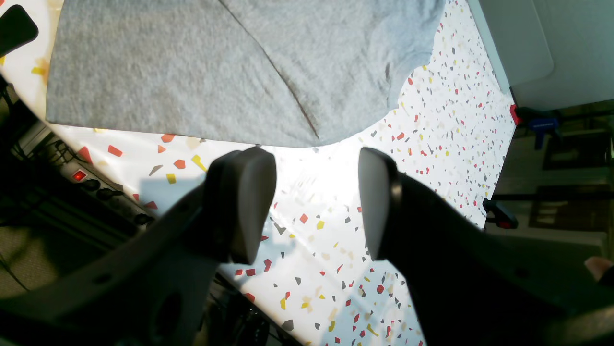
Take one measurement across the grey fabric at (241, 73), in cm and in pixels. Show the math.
True size ~ 44.6 cm
Endpoints: (50, 73), (409, 73)
Size in pixels = 409 - 50 = 359 px
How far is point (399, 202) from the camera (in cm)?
8.3
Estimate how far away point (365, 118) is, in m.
0.377
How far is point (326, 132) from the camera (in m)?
0.334
